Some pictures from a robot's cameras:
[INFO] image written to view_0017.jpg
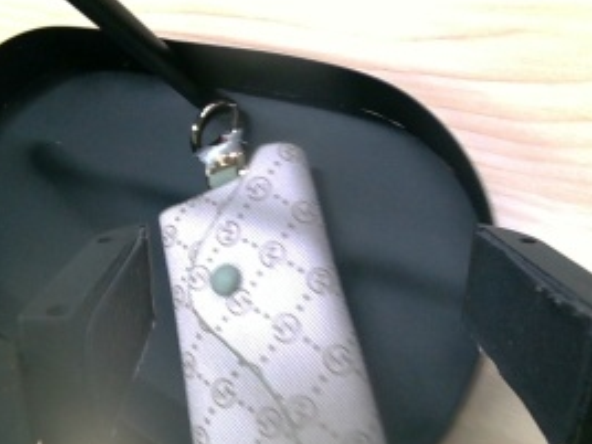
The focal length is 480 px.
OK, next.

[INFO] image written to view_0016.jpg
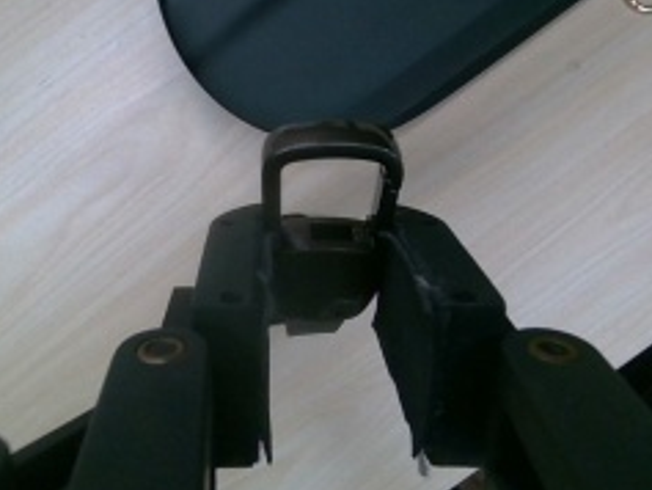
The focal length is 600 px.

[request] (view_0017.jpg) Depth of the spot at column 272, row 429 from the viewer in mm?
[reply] The photo places the spot at column 272, row 429 at a depth of 145 mm.
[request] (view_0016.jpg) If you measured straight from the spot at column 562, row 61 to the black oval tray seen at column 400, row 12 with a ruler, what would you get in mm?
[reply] Straight-line distance, the spot at column 562, row 61 to the black oval tray seen at column 400, row 12: 87 mm.
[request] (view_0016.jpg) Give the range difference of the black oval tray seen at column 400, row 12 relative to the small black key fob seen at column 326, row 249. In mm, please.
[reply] Relative to the small black key fob seen at column 326, row 249, the black oval tray seen at column 400, row 12 is further back by 179 mm.
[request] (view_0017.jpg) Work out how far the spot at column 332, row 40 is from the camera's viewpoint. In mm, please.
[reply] Measured from the camera, the spot at column 332, row 40 is 209 mm away.
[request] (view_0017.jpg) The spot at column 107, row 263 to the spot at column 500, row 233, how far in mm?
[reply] Going straight from the spot at column 107, row 263 to the spot at column 500, row 233 covers 75 mm.
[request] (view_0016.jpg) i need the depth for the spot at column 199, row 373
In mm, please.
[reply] The distance from the camera to the spot at column 199, row 373 comes out to 67 mm.
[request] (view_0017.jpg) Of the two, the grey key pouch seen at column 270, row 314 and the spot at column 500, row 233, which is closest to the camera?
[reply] Between the grey key pouch seen at column 270, row 314 and the spot at column 500, row 233, the one that comes first in depth is the spot at column 500, row 233.
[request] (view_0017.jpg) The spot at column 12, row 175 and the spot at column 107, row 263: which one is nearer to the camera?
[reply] From the camera's viewpoint, the closer of the spot at column 12, row 175 and the spot at column 107, row 263 is the spot at column 107, row 263.
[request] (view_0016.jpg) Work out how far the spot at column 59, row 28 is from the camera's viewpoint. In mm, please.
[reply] Along the camera's viewing axis, the spot at column 59, row 28 is 267 mm out.
